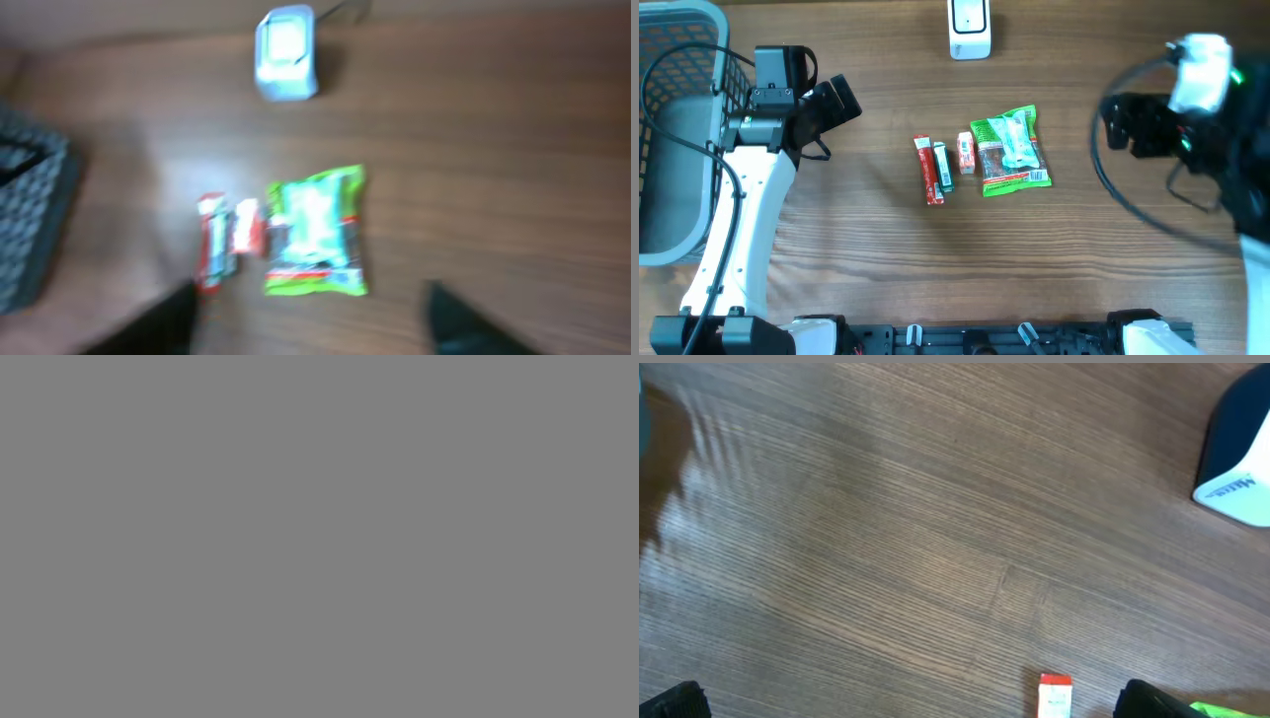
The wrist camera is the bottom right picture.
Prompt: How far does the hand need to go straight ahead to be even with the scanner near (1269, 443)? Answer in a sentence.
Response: Moving straight along its axis, the tool tip reaches the level of the scanner near (1269, 443) after 238 millimeters.

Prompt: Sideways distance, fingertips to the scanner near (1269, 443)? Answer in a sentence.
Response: The sideways correction needed to align the end effector with the scanner near (1269, 443) is 263 millimeters right.

